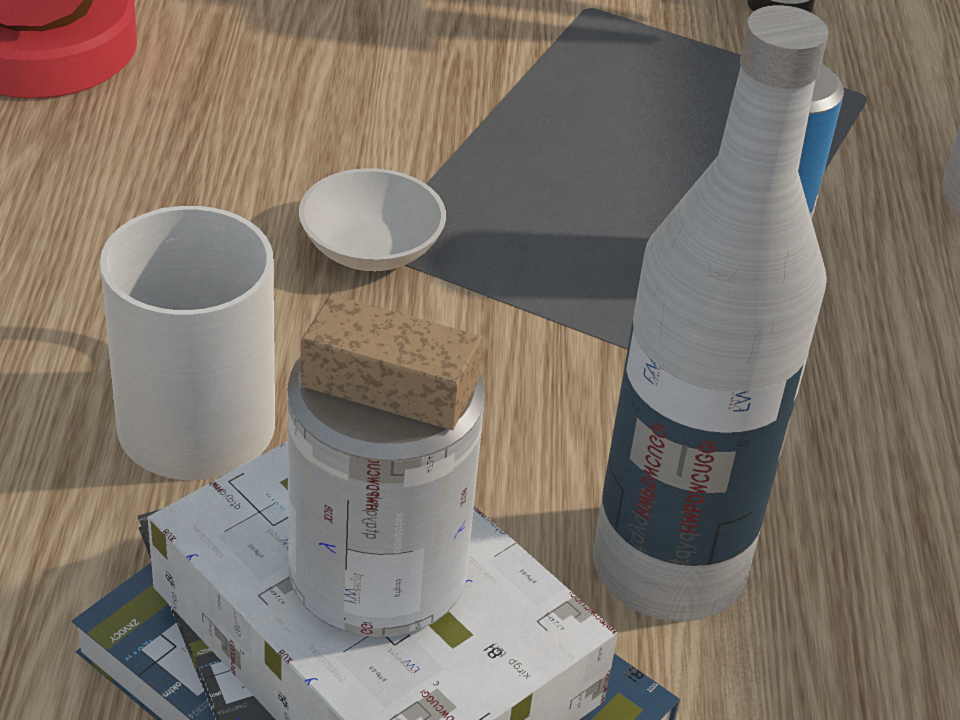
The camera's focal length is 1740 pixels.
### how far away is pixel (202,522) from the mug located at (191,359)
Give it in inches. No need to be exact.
approximately 4 inches

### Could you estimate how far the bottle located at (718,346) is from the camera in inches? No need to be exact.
approximately 28 inches

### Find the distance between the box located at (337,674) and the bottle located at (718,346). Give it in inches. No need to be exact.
approximately 8 inches

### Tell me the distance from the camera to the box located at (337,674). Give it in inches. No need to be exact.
approximately 27 inches

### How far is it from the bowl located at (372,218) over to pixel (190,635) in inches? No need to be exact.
approximately 13 inches

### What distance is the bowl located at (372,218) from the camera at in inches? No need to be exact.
approximately 40 inches

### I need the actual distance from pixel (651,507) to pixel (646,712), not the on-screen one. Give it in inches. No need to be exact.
approximately 4 inches

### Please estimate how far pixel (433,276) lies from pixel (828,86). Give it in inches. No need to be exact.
approximately 10 inches

